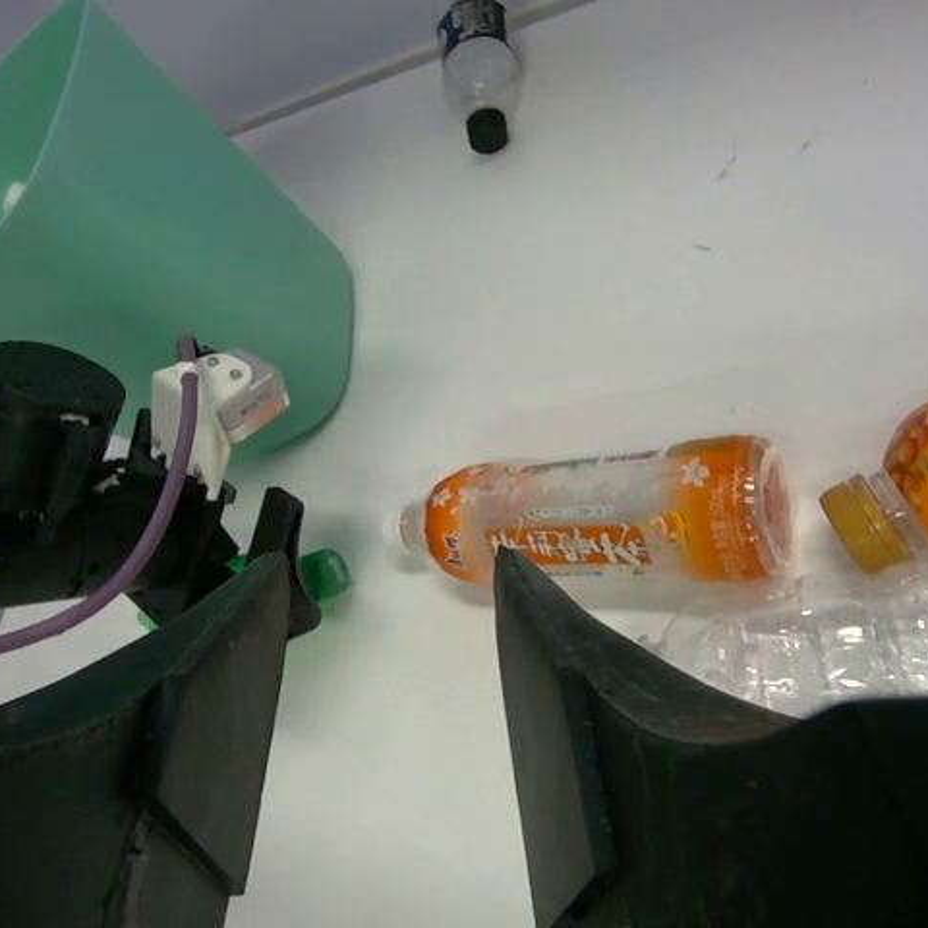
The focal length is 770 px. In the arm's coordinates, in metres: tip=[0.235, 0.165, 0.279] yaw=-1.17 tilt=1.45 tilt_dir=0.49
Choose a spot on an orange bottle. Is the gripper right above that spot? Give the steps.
Orange bottle: pixel (695, 511)
Going straight down, the gripper lands at: (754, 761)
Offset right in the image ≈ 0.014 m (measured parallel to the ground, though from here the point appears left of the landing spot)
Offset up in the image ≈ 0.090 m
Image right, in the arm's axes = (cos(yaw), sin(yaw)) = (cos(-1.17), sin(-1.17)) = (0.390, -0.921)
Image up, in the arm's axes = (-sin(yaw), cos(yaw)) = (0.921, 0.390)
Move = offset right × image right + offset up × image up = 0.014 × (0.390, -0.921) + 0.090 × (0.921, 0.390) = (0.088, 0.022) m
Goal = tip + move = (0.235, 0.165) + (0.088, 0.022) = (0.323, 0.187) m
Length of the move = √(0.088² + 0.022²) = 0.091 m
Lined up (within 0.02 m)? 0.091 ≥ 0.02, so no
